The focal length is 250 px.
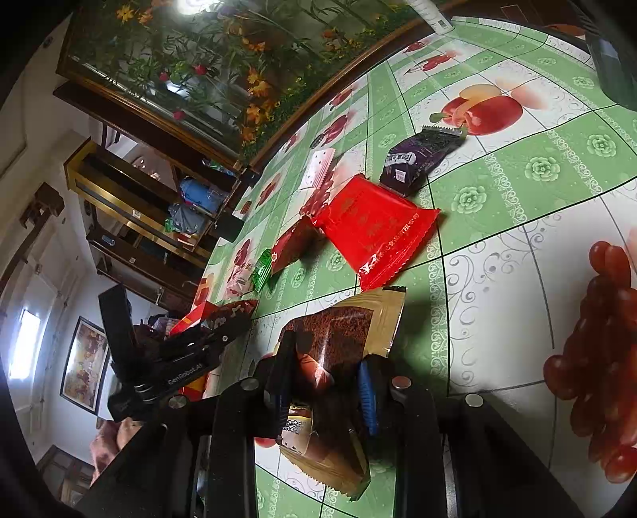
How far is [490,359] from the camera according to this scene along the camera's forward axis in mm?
75

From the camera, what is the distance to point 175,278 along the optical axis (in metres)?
3.44

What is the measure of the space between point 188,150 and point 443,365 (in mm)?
1941

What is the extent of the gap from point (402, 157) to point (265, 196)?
39.8cm

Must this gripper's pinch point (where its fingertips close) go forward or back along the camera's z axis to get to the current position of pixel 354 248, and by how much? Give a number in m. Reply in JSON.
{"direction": "forward", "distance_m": 0.024}

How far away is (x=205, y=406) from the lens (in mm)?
66

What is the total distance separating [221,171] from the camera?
1531 millimetres

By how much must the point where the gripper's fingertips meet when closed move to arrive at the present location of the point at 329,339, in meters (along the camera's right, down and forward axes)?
(0.001, -0.009, -0.027)

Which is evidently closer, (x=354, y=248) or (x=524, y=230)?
(x=524, y=230)

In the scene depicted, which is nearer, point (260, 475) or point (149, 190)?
point (260, 475)

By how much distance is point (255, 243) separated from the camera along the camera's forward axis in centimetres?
37.2

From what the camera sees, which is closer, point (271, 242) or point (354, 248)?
point (354, 248)

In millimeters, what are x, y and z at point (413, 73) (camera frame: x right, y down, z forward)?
(127, -289, 247)

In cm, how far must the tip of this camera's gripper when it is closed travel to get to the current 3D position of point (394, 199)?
9.4

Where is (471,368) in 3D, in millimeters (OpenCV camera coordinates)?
(58, 37, 80)

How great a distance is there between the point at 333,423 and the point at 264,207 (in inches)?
16.92

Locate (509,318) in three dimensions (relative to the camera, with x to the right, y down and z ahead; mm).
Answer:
(73, 17, 76)

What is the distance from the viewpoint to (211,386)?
0.27 metres

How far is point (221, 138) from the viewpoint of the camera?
4.377 ft

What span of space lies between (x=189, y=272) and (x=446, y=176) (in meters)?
4.18

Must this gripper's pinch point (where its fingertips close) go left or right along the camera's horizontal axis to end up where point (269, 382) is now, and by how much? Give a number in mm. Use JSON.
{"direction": "left", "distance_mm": 20}

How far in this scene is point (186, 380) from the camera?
0.16 m

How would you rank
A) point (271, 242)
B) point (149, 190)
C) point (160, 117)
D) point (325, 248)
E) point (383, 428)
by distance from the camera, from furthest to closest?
point (149, 190) → point (160, 117) → point (271, 242) → point (325, 248) → point (383, 428)

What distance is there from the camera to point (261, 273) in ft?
0.82

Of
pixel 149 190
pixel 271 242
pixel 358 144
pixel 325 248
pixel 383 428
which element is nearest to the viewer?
pixel 383 428

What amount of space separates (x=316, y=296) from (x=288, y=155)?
0.47 metres

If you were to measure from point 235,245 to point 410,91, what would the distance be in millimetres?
429
